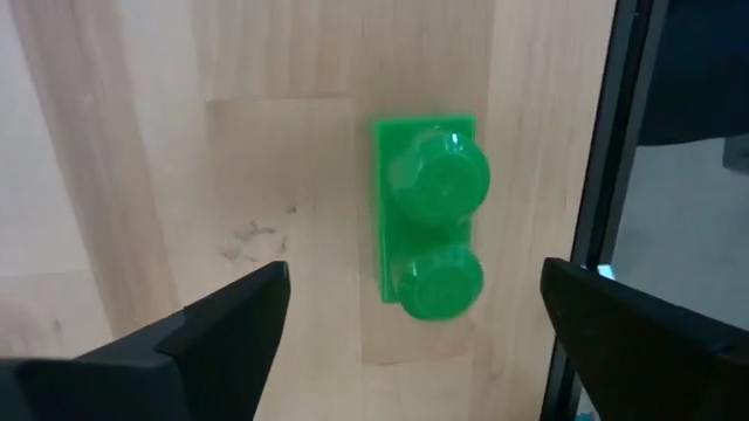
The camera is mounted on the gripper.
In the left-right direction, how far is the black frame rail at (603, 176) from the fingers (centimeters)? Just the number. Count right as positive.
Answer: 8.6
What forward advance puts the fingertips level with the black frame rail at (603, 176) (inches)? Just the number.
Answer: 2.4
